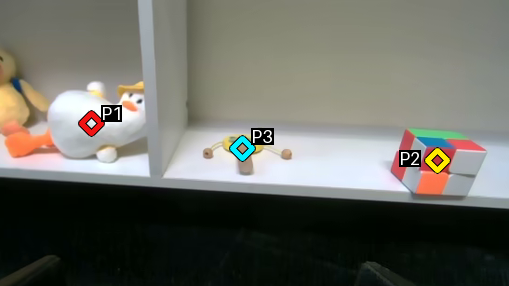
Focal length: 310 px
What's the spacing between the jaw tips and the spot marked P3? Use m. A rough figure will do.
0.27
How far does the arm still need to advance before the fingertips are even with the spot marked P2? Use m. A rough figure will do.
0.18
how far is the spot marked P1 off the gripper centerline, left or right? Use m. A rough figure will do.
0.13 to the left
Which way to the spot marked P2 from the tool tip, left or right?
right
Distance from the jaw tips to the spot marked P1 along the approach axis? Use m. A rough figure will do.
0.23
